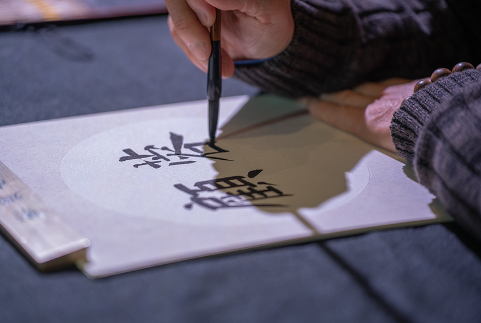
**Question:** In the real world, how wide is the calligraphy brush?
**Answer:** About 13 millimeters.

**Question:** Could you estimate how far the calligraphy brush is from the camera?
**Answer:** About 568 millimeters.

